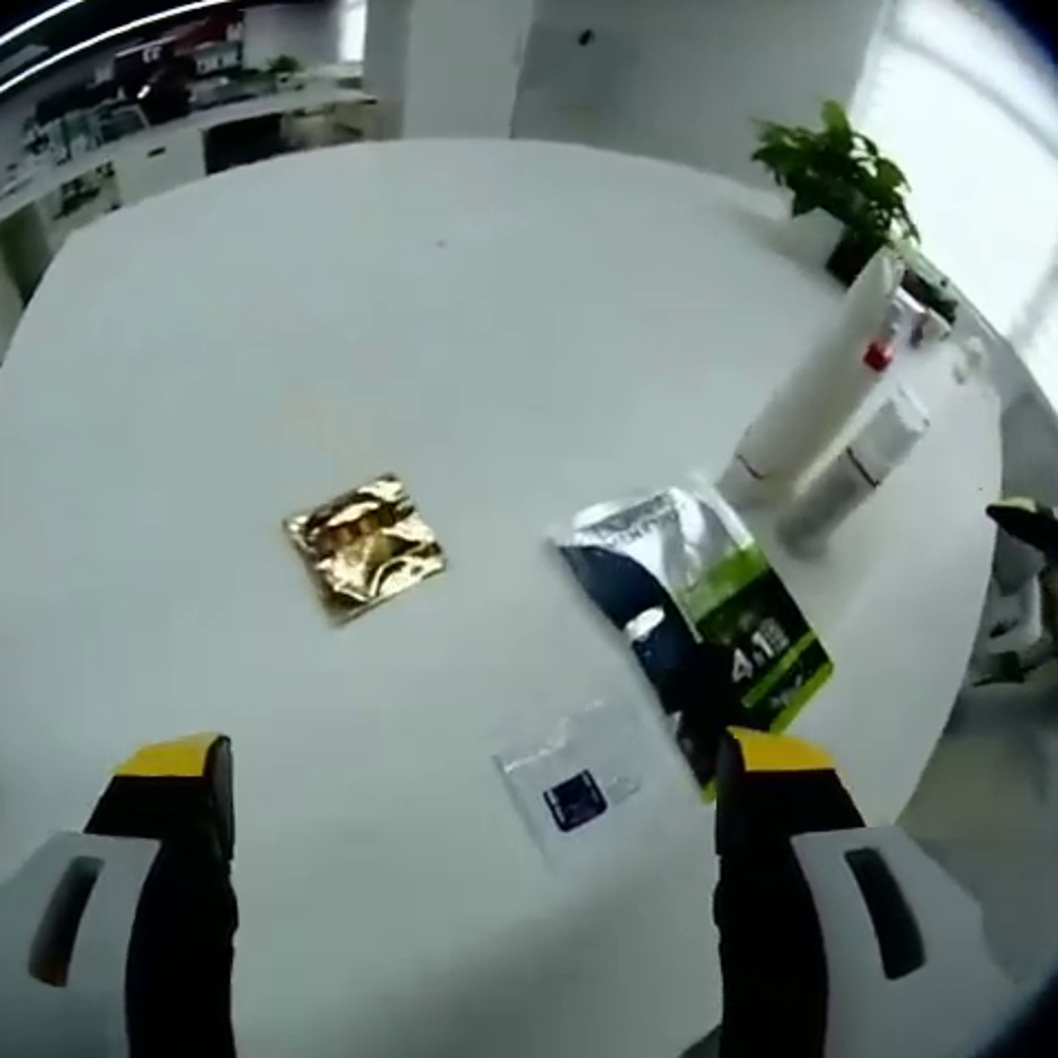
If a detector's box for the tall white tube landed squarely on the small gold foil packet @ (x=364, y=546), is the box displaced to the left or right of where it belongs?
Left
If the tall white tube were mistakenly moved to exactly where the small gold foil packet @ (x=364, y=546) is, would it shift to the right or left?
Left
